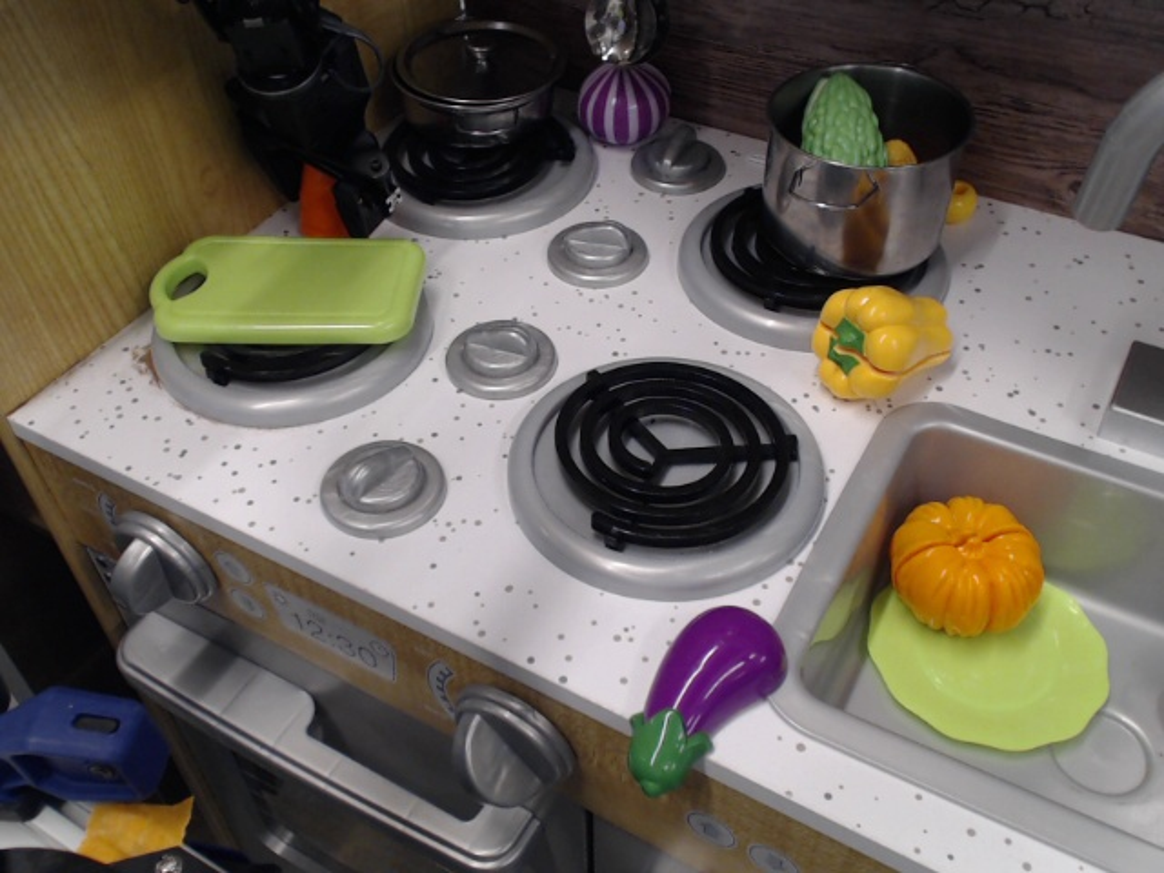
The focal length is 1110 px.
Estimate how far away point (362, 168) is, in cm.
52.4
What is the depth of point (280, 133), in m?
0.534
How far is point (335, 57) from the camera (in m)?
0.509
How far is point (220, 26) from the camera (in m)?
0.480
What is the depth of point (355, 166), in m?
0.525
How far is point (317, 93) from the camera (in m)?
0.512
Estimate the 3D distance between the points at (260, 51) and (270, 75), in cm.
1.3
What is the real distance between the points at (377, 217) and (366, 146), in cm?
5.6
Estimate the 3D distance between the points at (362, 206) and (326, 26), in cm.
8.5
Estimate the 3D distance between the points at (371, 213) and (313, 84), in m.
0.083
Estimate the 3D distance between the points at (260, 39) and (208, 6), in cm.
2.4
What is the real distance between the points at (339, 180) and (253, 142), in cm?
5.2
